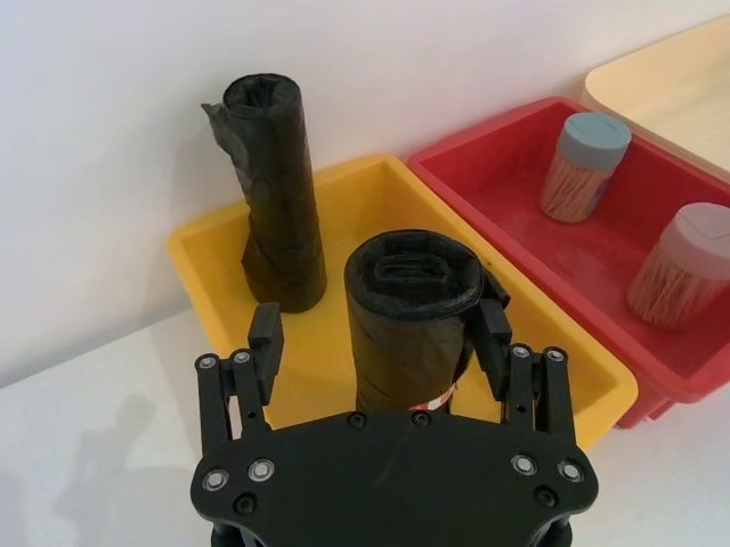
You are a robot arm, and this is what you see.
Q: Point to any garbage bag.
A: 408,312
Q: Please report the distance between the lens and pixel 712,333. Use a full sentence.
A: The range from the camera to pixel 712,333 is 0.316 m.
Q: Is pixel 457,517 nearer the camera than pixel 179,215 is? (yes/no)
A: yes
